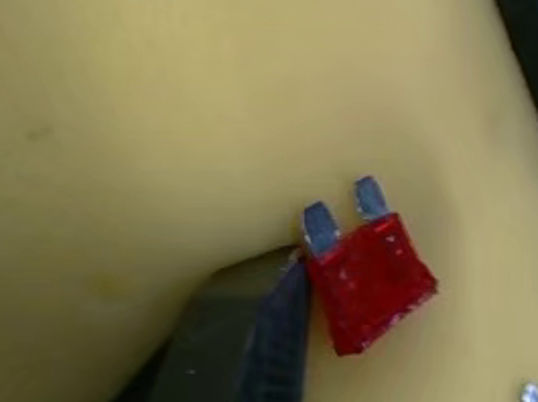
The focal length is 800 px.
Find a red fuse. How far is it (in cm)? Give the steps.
Pixel: (372, 283)
Edges: (321, 203), (391, 325)
Size in pixels = sqrt((391 - 321)^2 + (325 - 203)^2) = 141 px
Real size ≈ 1.8 cm
Depth = focal length * real size / size in pixels = 800 * 1.8 / 141 = 10.2 cm
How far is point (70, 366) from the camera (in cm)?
7.3
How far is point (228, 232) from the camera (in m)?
0.091
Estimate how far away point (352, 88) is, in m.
0.113
